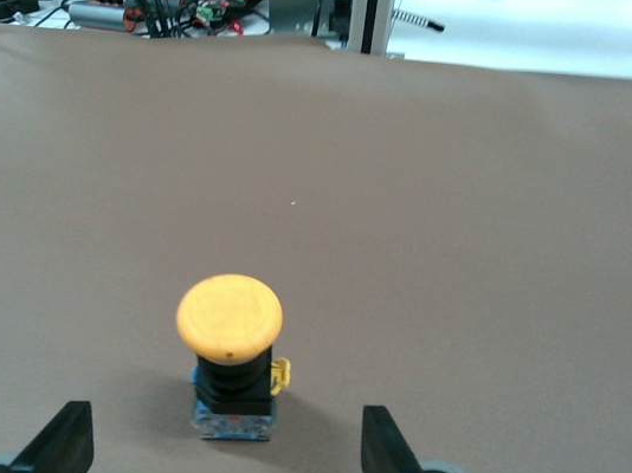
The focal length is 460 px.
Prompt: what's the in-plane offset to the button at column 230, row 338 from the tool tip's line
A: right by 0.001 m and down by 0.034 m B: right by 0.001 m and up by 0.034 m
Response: B

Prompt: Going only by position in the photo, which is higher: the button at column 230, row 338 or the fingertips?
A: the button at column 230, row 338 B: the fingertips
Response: A

